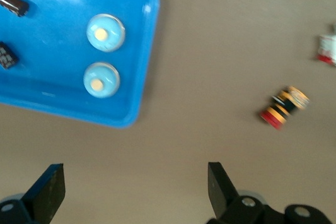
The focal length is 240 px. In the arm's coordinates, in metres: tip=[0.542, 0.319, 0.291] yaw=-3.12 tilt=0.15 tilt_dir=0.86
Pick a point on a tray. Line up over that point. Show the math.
Tray: at (149, 40)
Spot straight below the gripper: (161, 73)
Gap right in the picture ≈ -0.018 m
Gap up in the picture ≈ 0.063 m
Picture right, in the arm's axes = (cos(yaw), sin(yaw)) = (cos(-3.12), sin(-3.12)) = (-1.000, -0.022)
Picture up, in the arm's axes = (-sin(yaw), cos(yaw)) = (0.022, -1.000)
Move = gap right · picture right + gap up · picture up = -0.018 · (-1.000, -0.022) + 0.063 · (0.022, -1.000) = (0.019, -0.063) m
Goal = tip + move = (0.542, 0.319) + (0.019, -0.063) = (0.561, 0.256) m
Distance to move = √(0.019² + (-0.063)²) = 0.066 m
Lined up before moving (within 0.02 m)? 0.066 ≥ 0.02, so no
